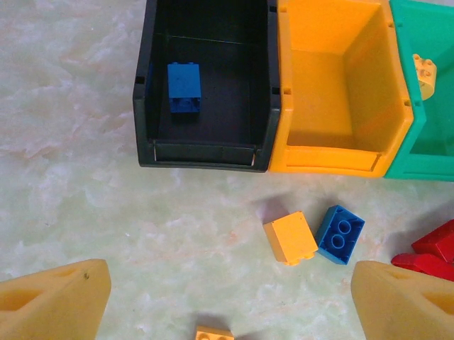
Q: Would shifting the yellow brick at (425,71) to the left, in the camera's view, reduce its clearance from the orange brick at (291,238)?
A: Yes.
Q: Would the centre of the photo get closer to the yellow brick at (425,71) if the yellow brick at (425,71) were nudged slightly rightward?
A: No.
Q: Poking the orange bin at (333,159) so it moves toward the image's vertical centre line: right or left side?
A: Right.
